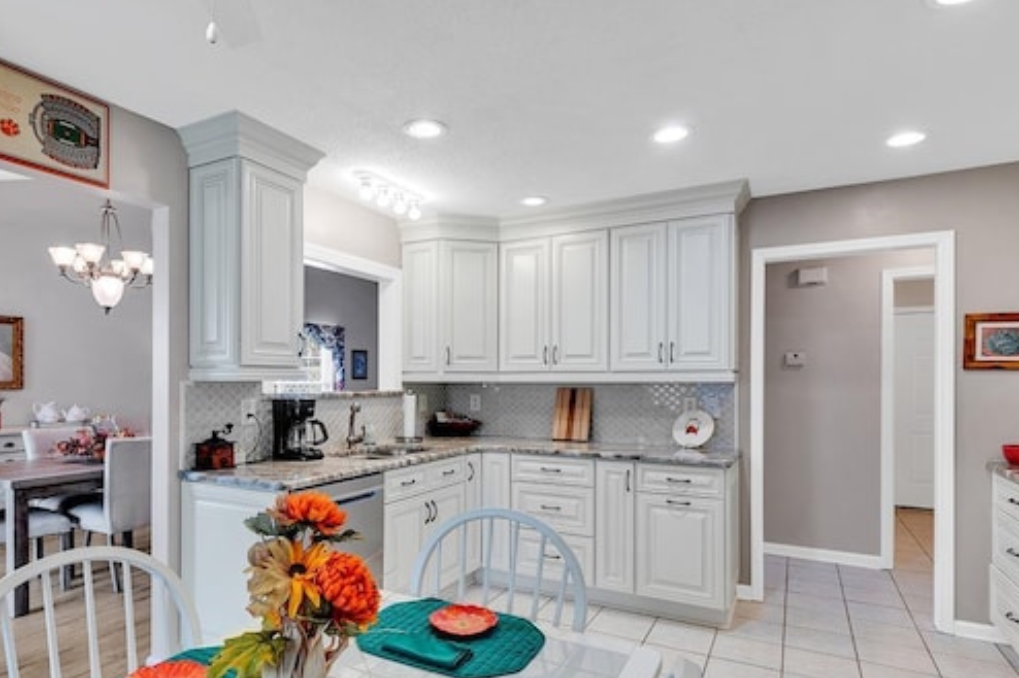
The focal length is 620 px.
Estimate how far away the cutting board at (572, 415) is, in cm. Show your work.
Opposite edges: (572, 387), (572, 442)
True size ≈ 38.4 cm
Apparent size = 442 − 387 = 55 px
Depth = focal length × true size ÷ apparent size = 620 × 38.4 ÷ 55 = 432.9 cm
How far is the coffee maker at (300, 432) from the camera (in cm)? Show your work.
Opposite edges: (299, 398), (299, 460)
True size ≈ 33.3 cm
Apparent size = 460 − 398 = 62 px
Depth = focal length × true size ÷ apparent size = 620 × 33.3 ÷ 62 = 333.0 cm
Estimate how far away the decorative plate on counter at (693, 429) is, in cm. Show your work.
Opposite edges: (671, 428), (715, 428)
True size ≈ 27.2 cm
Apparent size = 715 − 671 = 44 px
Depth = focal length × true size ÷ apparent size = 620 × 27.2 ÷ 44 = 383.3 cm
